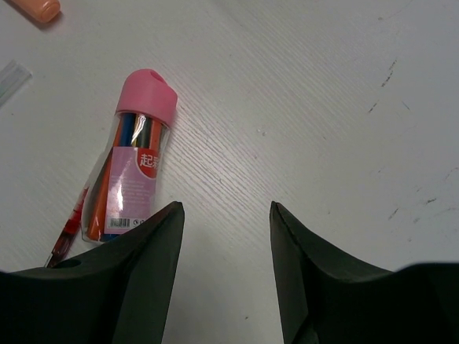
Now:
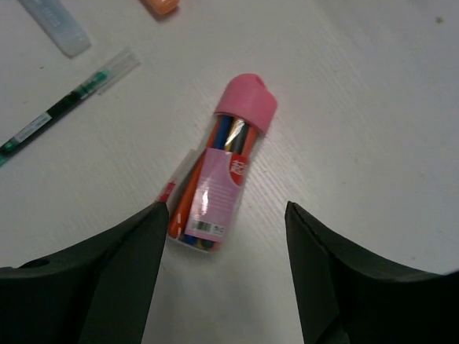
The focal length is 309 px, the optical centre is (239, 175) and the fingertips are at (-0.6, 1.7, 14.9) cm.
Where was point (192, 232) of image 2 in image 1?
[112, 230]
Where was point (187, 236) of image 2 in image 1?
[107, 235]
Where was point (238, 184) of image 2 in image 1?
[150, 176]
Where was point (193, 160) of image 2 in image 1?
[103, 162]
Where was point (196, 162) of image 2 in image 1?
[105, 162]
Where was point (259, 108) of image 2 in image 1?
[159, 101]
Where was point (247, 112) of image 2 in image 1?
[147, 106]
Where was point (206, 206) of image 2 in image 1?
[122, 203]
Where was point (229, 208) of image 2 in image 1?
[146, 200]
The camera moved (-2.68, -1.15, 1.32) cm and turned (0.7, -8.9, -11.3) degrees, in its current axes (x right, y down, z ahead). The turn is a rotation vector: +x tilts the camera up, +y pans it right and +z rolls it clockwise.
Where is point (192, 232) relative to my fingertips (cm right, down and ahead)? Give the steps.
Same point in image 1: (112, 230)
Lens distortion: small
Corrected for the turn = (112, 230) rotated by (-0.7, 8.9, 11.3) degrees = (157, 211)
Parallax in x = 157 - 192 = -35 px
Pixels from centre = 157 - 239 = -82 px
Depth = (focal length * move right - pixels from centre * move ahead) / parallax = (309 * (-2.68) - (-82) * 1.32) / (-35) = (-828.12 - (-108.24)) / (-35) = -719.88 / (-35) = 20.6 cm
Right of the camera = (x - centre x) * depth / focal length = (192 - 239) * 20.6 / 309 = -3.1 cm
Down from the camera = (y - centre y) * depth / focal length = (232 - 175) * 20.6 / 309 = 3.8 cm
From the fingertips = (right, down, depth) - fingertips = (-3.1, 3.8, 20.6) - (-0.6, 1.7, 14.9) = (-2.5, 2.1, 5.7) cm
Would the fingertips close on that exact spot? no
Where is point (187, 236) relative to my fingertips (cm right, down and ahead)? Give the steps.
Same point in image 1: (107, 235)
Lens distortion: small
Corrected for the turn = (107, 235) rotated by (-0.7, 8.9, 11.3) degrees = (151, 214)
Parallax in x = 151 - 187 = -36 px
Pixels from centre = 151 - 239 = -88 px
Depth = (focal length * move right - pixels from centre * move ahead) / parallax = (309 * (-2.68) - (-88) * 1.32) / (-36) = (-828.12 - (-116.16)) / (-36) = -711.96 / (-36) = 19.8 cm
Right of the camera = (x - centre x) * depth / focal length = (187 - 239) * 19.8 / 309 = -3.3 cm
Down from the camera = (y - centre y) * depth / focal length = (236 - 175) * 19.8 / 309 = 3.9 cm
From the fingertips = (right, down, depth) - fingertips = (-3.3, 3.9, 19.8) - (-0.6, 1.7, 14.9) = (-2.7, 2.2, 4.9) cm
Would the fingertips close on that exact spot? no
